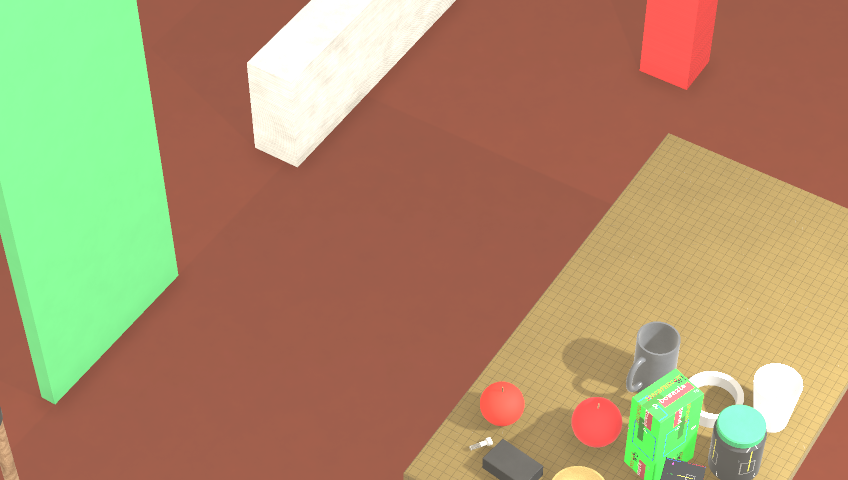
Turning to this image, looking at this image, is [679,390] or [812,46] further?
[812,46]

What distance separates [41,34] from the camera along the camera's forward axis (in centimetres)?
358.3

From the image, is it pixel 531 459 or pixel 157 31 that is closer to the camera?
pixel 531 459

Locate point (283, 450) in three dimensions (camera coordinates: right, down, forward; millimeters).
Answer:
(-304, 455, 4107)

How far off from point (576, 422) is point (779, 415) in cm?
31.8

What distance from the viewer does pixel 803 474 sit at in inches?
159.80

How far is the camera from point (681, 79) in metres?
4.838

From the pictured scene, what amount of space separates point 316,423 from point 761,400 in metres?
1.428

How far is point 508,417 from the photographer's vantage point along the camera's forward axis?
298.5cm

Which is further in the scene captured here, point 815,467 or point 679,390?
point 815,467

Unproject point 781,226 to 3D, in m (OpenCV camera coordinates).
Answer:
(0.623, -0.024, 3.310)

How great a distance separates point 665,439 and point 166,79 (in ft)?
7.806

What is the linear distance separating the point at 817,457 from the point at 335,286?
3.808 ft

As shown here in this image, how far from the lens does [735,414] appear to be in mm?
2904

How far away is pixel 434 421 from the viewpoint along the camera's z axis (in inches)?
163.68

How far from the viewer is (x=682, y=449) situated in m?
2.935

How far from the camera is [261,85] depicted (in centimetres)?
453.5
